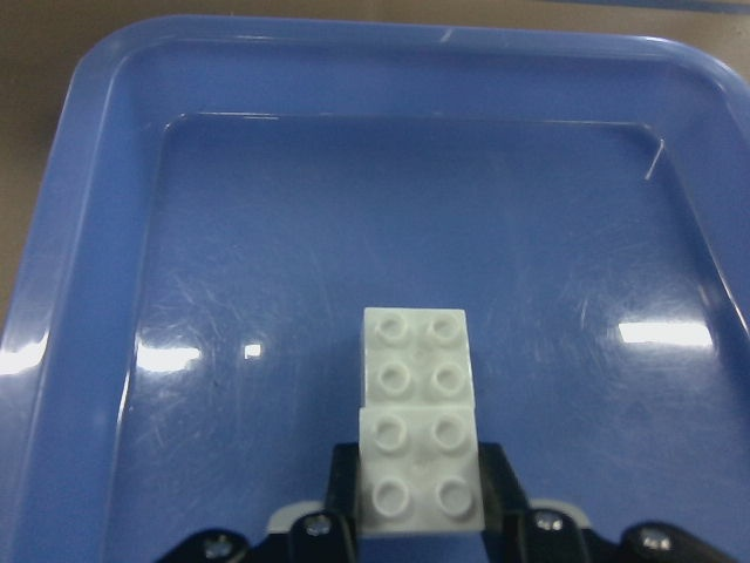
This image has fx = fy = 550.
Q: What length does the white block have? (in inches)
A: Measured along its longest side, the white block is about 2.5 inches.
Q: What gripper opening do I need for the white block? (in inches)
A: The width of the white block is 1.3 inches.
Q: Measure the white block @ (x=416, y=422) to the tray @ (x=234, y=294), straight line. (in inches)
A: The actual distance between the white block and the tray is close to 3.1 inches.
